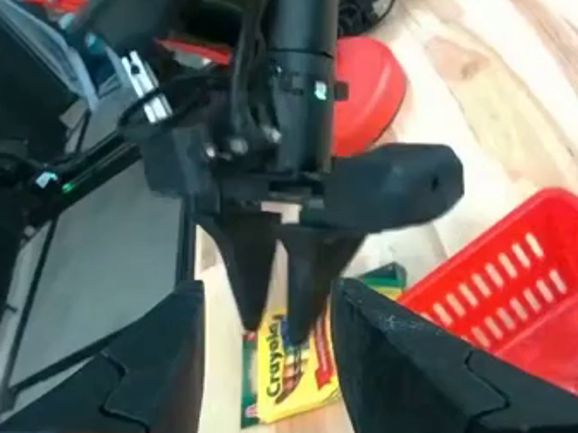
lens-to-box at (295, 363) distance (mm)	335
lens-to-point (222, 420) distance (mm)	346
lens-to-point (473, 64) distance (mm)	422
